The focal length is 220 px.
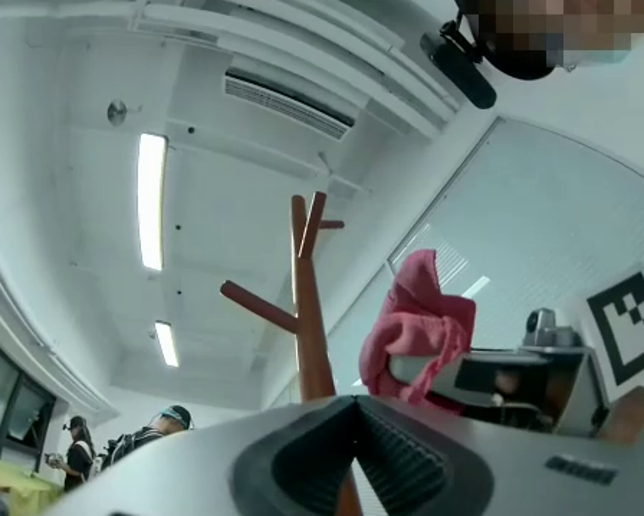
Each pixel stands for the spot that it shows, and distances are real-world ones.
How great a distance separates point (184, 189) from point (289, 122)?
117.5 centimetres

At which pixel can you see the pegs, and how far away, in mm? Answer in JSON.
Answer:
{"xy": [263, 306], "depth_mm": 202}

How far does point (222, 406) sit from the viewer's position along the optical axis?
338.9 centimetres

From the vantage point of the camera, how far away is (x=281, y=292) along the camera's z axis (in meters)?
2.97

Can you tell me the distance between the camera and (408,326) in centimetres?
13.9

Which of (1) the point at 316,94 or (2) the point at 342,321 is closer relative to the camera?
(1) the point at 316,94

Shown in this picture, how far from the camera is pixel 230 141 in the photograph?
1.78 meters

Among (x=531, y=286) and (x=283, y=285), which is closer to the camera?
(x=531, y=286)

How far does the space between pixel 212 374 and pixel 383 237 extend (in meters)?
4.21

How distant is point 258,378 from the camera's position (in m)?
4.07

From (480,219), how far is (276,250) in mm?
2099

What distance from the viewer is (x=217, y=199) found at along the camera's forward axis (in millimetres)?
2100

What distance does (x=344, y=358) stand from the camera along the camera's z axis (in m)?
1.53

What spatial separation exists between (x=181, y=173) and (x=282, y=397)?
2.96m

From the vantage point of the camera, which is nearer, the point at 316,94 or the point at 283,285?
the point at 316,94

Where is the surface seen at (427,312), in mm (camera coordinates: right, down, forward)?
(80, 41, 148)

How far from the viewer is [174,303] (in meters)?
2.87

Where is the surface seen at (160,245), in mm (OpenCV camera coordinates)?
(-1337, -142, 1630)
